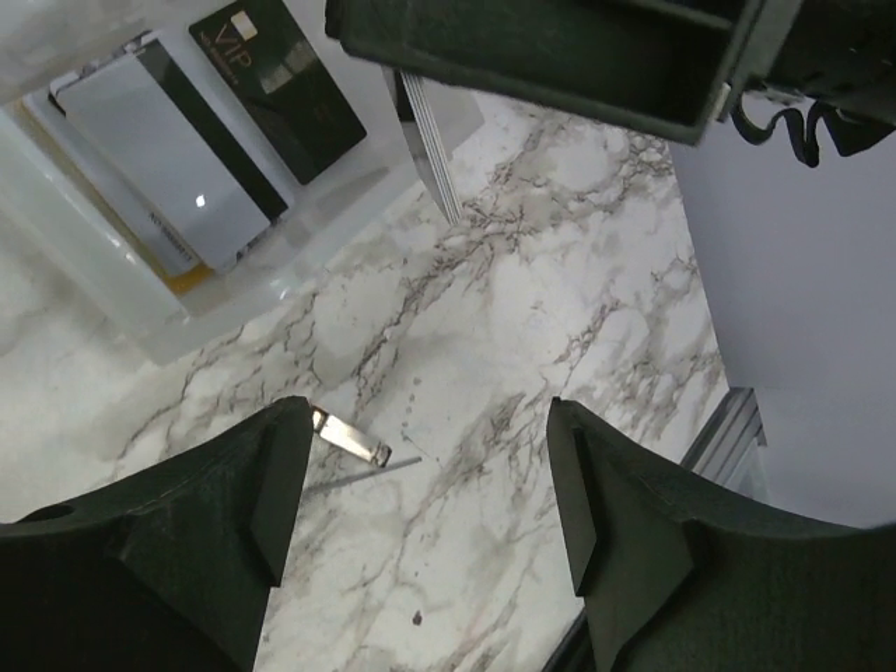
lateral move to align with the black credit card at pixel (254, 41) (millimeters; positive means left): 91
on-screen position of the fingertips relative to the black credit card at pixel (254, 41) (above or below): below
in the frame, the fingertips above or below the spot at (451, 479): above
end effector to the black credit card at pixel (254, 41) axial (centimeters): 20
